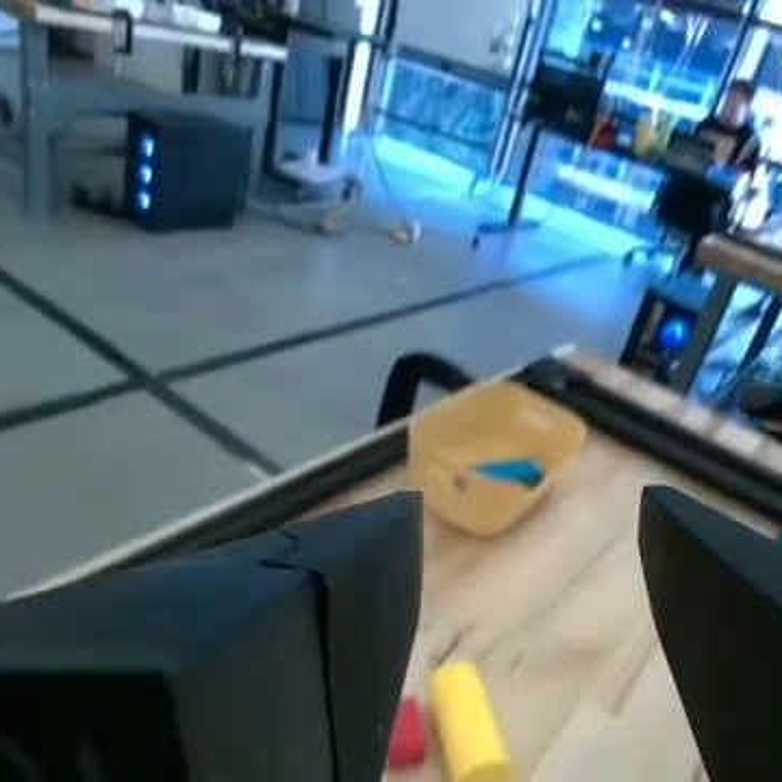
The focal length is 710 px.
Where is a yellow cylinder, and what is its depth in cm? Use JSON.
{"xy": [470, 737], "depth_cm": 34.7}
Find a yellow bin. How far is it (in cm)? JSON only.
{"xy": [498, 422], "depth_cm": 64.0}
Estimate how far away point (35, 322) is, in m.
2.244
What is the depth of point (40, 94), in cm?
271.7
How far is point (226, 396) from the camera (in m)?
2.148
